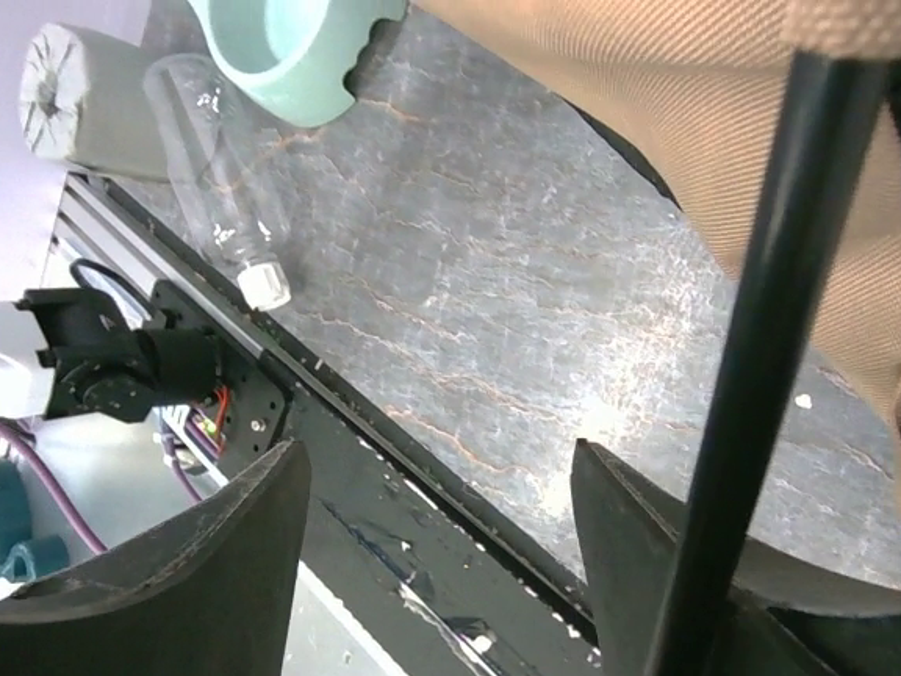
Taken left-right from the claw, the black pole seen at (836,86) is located 0.03 m to the right.
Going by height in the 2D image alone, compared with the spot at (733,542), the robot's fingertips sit higher.
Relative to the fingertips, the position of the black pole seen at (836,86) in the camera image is higher.
